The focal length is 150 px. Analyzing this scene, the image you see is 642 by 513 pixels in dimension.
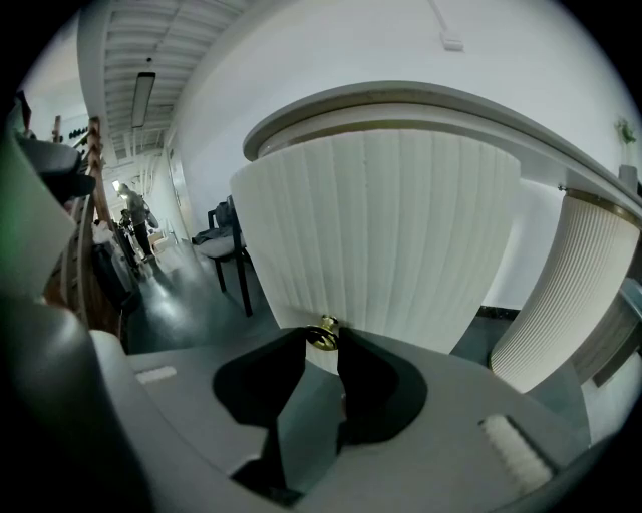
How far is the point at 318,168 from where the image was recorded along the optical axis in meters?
0.070

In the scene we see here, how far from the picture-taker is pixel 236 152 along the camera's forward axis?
95.0 cm

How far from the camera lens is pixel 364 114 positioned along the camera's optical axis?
90mm

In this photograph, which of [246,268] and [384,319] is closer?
[384,319]

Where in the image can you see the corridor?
(173, 285)

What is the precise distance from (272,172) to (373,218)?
0.064 meters

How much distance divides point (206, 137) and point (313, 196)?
1886mm

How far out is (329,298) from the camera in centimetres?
10.0

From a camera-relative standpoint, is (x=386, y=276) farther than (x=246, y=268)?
No

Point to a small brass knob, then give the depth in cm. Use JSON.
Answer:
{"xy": [323, 333], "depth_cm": 9.6}

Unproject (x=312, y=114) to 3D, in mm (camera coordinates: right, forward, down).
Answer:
(-11, 100, -115)

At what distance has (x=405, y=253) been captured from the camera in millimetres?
71

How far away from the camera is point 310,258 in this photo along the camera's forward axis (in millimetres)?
94

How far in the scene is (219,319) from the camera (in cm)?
80.7

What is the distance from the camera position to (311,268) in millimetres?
96

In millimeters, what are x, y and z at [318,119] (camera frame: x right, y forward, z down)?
(-6, 104, -113)

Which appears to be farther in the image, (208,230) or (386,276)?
(208,230)

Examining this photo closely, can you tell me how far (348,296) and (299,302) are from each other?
3.9 cm
